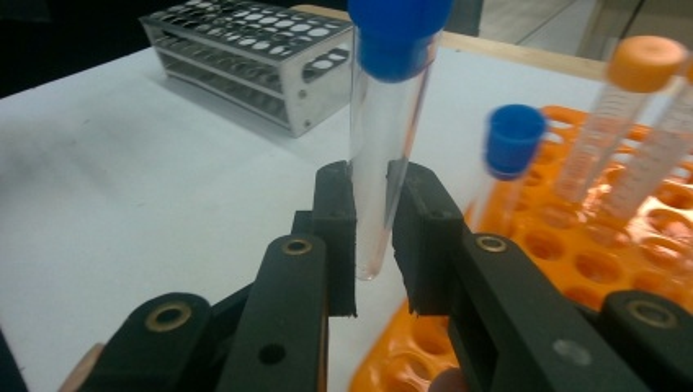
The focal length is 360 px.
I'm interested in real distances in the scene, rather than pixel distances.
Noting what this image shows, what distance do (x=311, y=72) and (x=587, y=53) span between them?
1.469m

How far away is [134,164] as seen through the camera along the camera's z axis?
32.3 cm

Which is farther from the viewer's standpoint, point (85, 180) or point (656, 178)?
point (85, 180)

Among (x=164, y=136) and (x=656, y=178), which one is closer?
(x=656, y=178)

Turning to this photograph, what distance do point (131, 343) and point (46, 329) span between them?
0.222m

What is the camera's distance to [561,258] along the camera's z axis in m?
0.161

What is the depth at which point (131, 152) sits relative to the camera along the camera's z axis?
1.103ft

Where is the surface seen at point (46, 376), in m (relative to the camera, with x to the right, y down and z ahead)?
(-0.160, 0.097, 0.189)

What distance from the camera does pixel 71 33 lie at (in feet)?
1.699

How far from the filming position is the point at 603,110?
14.5cm

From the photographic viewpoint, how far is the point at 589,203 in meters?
0.183

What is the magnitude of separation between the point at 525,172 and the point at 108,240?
0.904 feet

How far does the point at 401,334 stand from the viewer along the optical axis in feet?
0.465

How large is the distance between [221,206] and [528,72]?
35.2cm

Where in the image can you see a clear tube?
[381, 154]

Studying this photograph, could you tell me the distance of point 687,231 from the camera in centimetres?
16.7

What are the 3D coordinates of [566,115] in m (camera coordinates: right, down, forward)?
(0.152, -0.056, 0.244)

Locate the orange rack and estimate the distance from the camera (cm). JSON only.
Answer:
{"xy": [571, 270], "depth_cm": 15.6}

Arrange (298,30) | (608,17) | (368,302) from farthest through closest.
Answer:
(608,17), (298,30), (368,302)
